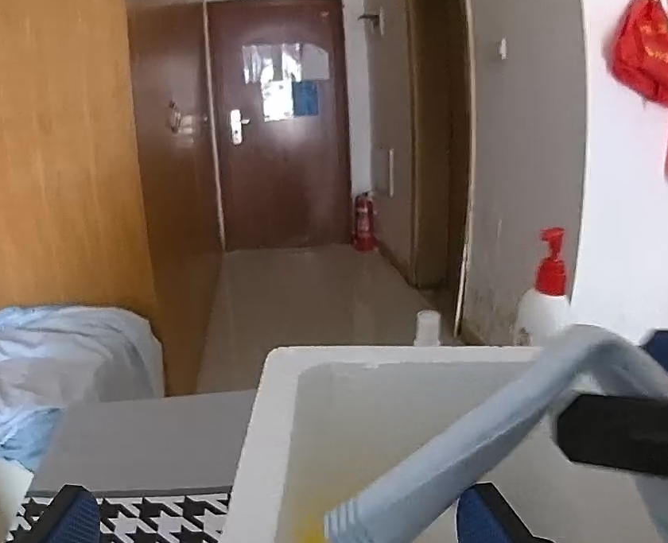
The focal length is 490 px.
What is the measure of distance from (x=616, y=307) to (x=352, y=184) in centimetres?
266.4

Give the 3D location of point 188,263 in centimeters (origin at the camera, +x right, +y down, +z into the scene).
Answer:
(-60.0, -4.2, 198.4)

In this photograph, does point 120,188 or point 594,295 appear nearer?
point 120,188

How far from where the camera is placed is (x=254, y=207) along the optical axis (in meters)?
3.803

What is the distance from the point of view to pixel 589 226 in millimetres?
1370

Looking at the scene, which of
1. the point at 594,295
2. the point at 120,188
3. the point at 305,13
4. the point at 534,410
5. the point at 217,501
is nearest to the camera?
the point at 534,410

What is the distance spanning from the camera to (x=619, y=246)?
1.407m

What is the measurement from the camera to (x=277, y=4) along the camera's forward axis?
3.380m

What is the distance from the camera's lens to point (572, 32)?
1.250 m

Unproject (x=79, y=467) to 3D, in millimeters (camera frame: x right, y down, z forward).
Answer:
(-231, 174, 376)

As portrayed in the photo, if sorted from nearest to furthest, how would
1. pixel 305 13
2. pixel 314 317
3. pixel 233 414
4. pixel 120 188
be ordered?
pixel 233 414 < pixel 120 188 < pixel 314 317 < pixel 305 13

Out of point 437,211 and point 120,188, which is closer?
point 120,188

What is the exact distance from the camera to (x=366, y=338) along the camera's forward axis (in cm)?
235.1

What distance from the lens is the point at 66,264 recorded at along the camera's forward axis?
126.4 cm

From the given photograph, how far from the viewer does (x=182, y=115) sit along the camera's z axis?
6.893 feet

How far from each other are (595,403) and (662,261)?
5.718ft

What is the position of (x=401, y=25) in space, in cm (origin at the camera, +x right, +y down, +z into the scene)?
(44.8, -153.0, 274.0)

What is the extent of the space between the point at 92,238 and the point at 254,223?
2.599 meters

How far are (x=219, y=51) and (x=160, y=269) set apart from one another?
262.9 centimetres

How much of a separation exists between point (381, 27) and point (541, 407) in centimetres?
352.8

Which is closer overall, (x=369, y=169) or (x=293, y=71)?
(x=293, y=71)

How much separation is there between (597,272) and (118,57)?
1532 millimetres

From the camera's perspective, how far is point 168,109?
5.561 feet
